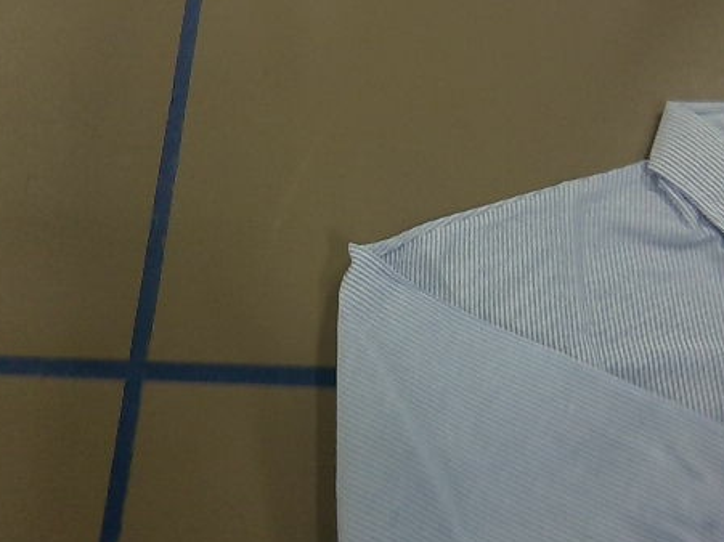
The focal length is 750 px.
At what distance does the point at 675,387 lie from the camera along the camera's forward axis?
1.159 feet

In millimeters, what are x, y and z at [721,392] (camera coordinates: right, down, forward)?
(170, 57, 351)

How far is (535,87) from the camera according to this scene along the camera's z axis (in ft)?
1.36

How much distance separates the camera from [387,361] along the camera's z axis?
14.78 inches

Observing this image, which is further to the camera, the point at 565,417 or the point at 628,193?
the point at 628,193

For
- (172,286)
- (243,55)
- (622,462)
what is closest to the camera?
(622,462)

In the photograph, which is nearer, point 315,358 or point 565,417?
point 565,417

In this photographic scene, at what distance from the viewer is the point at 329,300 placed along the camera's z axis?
0.39 metres

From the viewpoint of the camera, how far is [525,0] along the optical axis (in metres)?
0.43

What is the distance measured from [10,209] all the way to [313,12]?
0.21m

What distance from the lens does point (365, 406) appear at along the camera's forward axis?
368mm

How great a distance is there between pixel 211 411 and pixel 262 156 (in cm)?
14.1

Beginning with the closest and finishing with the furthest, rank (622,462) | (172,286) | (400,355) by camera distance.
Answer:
(622,462) → (400,355) → (172,286)

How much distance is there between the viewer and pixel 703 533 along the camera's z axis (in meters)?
0.34

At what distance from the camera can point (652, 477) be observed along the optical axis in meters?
0.34

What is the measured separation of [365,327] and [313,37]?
7.04 inches

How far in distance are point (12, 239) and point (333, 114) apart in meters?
0.19

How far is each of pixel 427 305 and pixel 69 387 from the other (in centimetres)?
18.7

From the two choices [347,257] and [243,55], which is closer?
[347,257]

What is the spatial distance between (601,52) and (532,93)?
48 millimetres

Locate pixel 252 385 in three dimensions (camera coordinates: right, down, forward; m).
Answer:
(-0.055, 0.057, 0.380)

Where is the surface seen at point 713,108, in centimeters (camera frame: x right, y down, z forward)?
(19.2, -8.9, 39.8)

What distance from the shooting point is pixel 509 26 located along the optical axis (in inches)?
16.86
